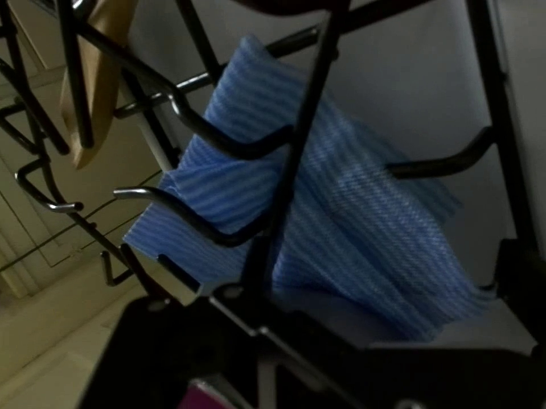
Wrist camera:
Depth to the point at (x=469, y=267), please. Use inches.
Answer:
8.2 inches.
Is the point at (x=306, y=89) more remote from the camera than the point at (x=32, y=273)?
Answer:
No.
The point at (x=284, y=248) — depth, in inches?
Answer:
8.2 inches.
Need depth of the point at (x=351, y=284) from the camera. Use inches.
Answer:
7.6 inches.
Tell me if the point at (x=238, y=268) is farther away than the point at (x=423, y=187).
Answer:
Yes.
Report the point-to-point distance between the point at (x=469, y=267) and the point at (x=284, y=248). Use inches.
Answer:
3.8 inches.
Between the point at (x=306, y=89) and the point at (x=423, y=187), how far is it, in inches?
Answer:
2.4 inches.
